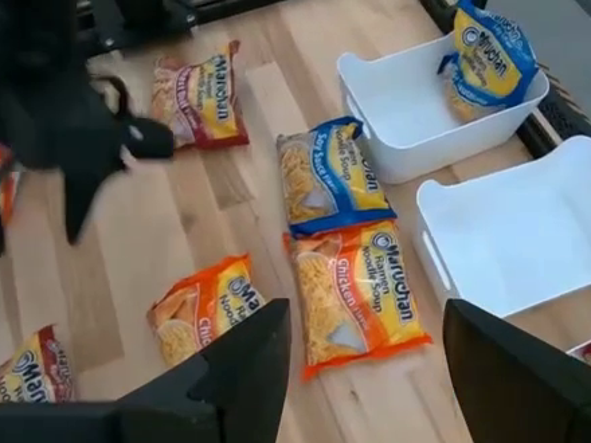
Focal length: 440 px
the orange packet seen at (x=356, y=302) forward offset from the fingertips along the gripper's axis ... 26.2 centimeters.
